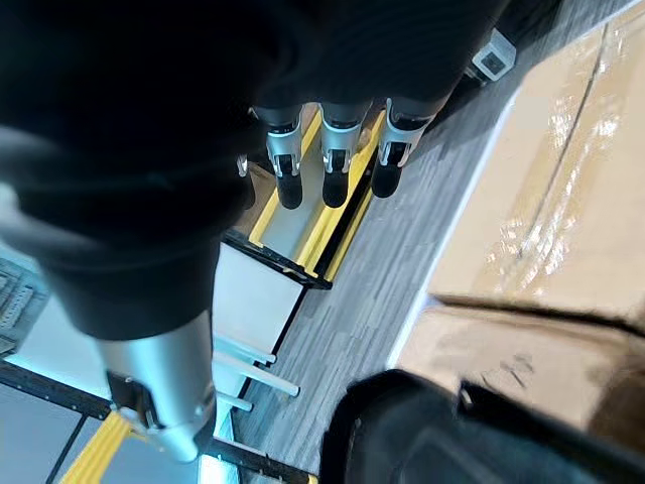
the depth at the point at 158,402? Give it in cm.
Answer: 7.7 cm
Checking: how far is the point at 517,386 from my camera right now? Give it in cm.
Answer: 13.6 cm
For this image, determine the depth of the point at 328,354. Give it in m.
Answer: 1.420 m
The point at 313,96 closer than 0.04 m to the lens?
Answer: no
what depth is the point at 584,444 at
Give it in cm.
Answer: 9.9 cm
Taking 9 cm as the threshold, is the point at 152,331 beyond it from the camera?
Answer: no
